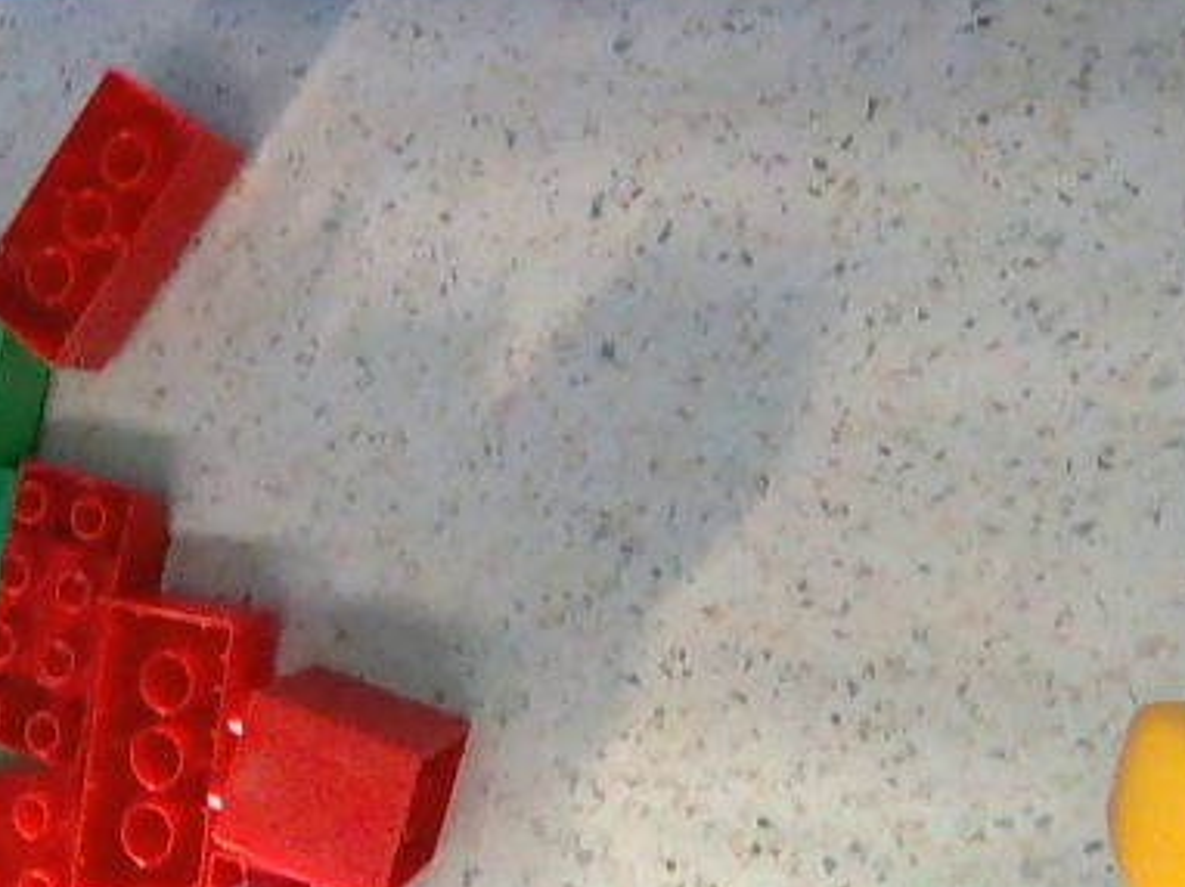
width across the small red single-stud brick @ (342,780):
0.044 metres
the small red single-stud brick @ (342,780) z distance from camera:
0.235 metres
